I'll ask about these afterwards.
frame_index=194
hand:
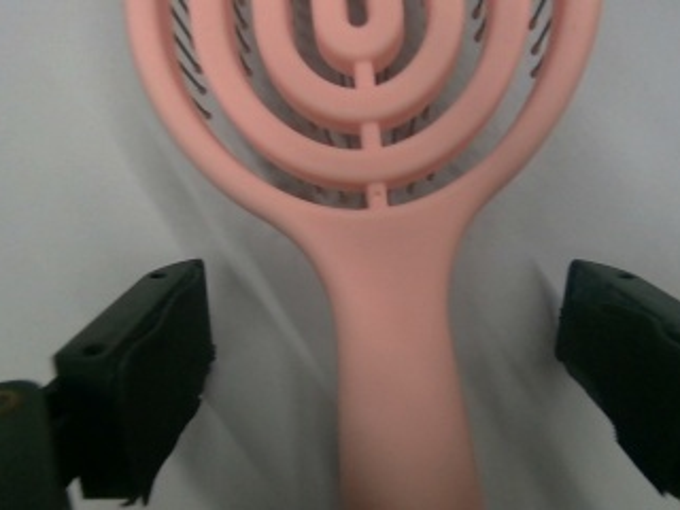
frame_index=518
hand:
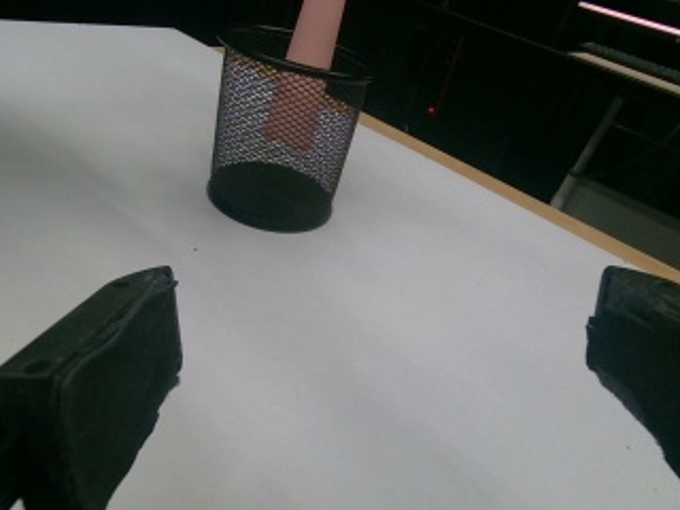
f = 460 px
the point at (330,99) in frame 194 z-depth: 8 centimetres.
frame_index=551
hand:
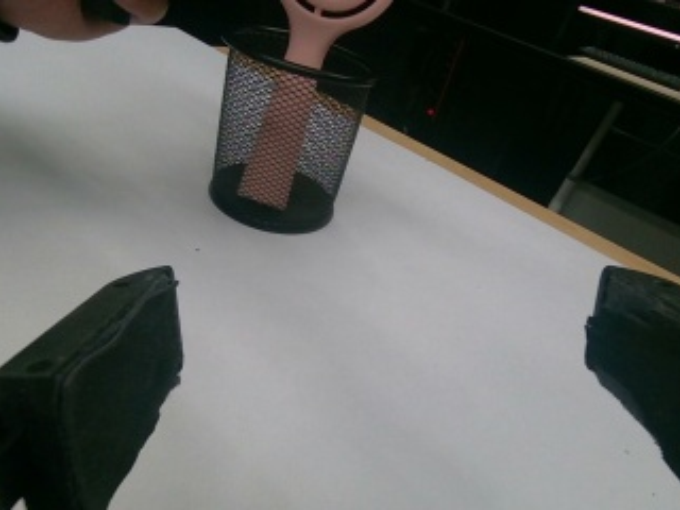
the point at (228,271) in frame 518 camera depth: 24 centimetres.
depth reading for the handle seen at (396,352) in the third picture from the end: 7 centimetres.
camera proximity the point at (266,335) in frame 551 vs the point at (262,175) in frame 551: The point at (266,335) in frame 551.
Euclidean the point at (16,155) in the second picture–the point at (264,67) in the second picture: 17 centimetres.
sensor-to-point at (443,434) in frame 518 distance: 19 centimetres.
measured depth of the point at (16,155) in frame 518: 28 centimetres.
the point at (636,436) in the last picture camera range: 22 centimetres.
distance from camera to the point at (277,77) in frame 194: 8 centimetres.
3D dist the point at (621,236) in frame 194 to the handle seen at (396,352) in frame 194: 6 centimetres.
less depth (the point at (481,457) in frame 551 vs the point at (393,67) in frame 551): The point at (481,457) in frame 551.
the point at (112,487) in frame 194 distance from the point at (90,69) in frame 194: 9 centimetres.
